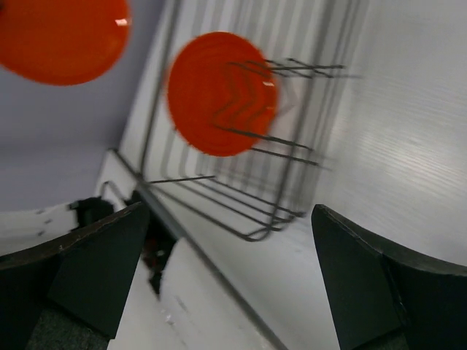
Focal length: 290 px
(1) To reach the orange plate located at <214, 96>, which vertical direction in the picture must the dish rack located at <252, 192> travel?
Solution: up
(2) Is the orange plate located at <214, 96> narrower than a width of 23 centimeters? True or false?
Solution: True.
